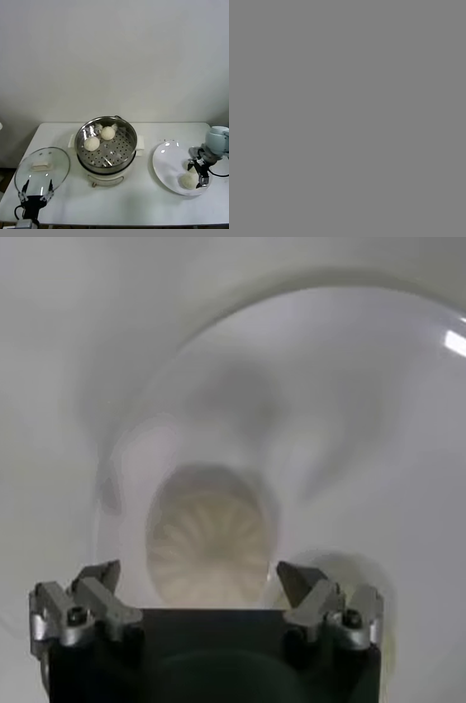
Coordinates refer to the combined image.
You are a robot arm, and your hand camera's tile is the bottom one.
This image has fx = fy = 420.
The estimated depth of the plate at <430, 429> from the camera is 29.2 centimeters.
The distance from the camera to the point at <249, 265> is 28.5 centimeters.
From the look of it, the point at <282, 328> is 27.0 centimeters from the camera.
The distance from the camera to the point at <113, 373> is 27.4 centimeters.
The distance between the lens and the point at <372, 510> is 29.2 centimeters.
In this image, the depth of the point at <463, 401> is roughly 29.0 centimeters.
Looking through the camera, the point at <219, 543> is about 24.7 centimeters away.
